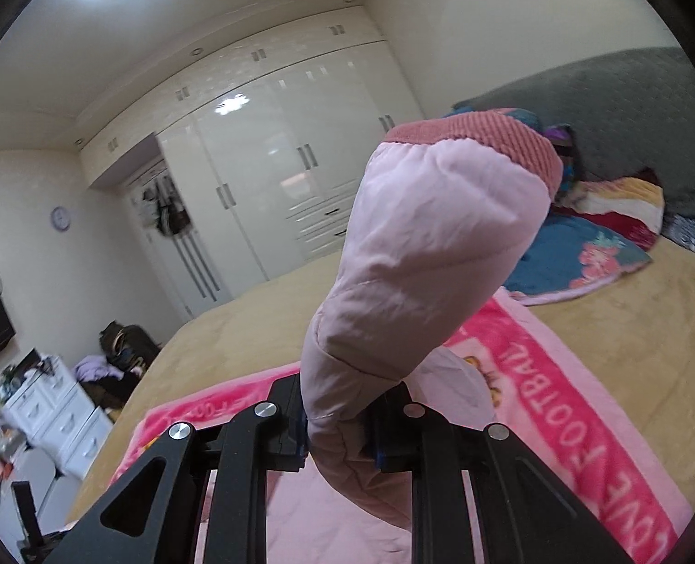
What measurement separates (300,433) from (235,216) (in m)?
2.54

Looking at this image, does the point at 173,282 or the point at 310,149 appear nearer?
the point at 310,149

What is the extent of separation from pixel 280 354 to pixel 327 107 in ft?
7.32

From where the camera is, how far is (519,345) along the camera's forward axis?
416mm

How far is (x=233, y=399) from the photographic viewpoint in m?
0.60

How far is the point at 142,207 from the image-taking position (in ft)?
8.40

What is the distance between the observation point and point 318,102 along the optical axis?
2.12 m

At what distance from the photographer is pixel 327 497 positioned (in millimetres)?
285

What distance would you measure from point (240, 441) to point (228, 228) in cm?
256.4

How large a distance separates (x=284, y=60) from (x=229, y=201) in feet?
4.74

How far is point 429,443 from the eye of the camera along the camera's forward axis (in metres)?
0.06

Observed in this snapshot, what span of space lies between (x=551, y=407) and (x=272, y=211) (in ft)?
7.95

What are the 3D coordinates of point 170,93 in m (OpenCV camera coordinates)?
(-1.664, -1.820, 1.814)

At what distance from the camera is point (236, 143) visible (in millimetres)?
2119

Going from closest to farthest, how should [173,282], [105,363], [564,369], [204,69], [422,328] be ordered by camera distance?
[422,328]
[564,369]
[105,363]
[204,69]
[173,282]

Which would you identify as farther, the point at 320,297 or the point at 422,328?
the point at 320,297

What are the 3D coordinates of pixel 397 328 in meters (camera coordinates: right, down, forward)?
(0.011, 0.010, 0.062)

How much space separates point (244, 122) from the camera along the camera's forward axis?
2070 millimetres

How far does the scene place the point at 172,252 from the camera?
286.2 cm

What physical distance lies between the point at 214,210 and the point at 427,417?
260.1 centimetres

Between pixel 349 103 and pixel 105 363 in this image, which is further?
pixel 349 103

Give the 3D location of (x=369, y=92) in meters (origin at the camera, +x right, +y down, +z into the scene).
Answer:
(0.214, -1.746, 2.149)

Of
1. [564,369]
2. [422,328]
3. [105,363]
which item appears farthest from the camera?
[105,363]
